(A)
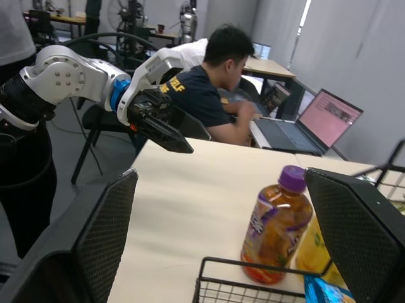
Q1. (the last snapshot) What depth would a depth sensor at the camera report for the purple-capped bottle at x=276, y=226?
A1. 10.9 in

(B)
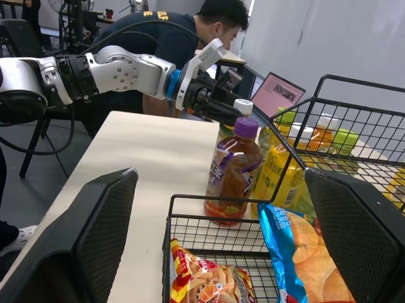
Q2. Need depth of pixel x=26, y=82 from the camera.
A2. 12.1 in

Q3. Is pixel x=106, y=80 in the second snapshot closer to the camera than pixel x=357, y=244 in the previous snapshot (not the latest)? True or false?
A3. False

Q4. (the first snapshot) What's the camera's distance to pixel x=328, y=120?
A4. 40.4 in

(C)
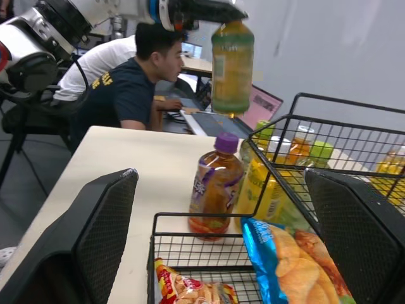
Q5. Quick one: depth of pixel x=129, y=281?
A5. 11.2 in

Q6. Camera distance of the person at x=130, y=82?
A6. 35.4 in

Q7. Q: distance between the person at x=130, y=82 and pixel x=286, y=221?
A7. 29.5 in

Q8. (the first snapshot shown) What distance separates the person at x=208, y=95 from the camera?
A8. 36.5 in

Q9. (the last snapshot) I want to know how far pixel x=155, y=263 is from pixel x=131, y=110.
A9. 27.7 in

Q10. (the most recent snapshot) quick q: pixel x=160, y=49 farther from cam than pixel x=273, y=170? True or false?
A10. True

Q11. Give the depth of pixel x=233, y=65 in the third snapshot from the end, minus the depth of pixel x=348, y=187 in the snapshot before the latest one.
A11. 34.5 in

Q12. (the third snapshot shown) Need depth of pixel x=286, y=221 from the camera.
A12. 14.6 in

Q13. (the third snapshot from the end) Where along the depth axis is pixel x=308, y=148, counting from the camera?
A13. 38.8 in

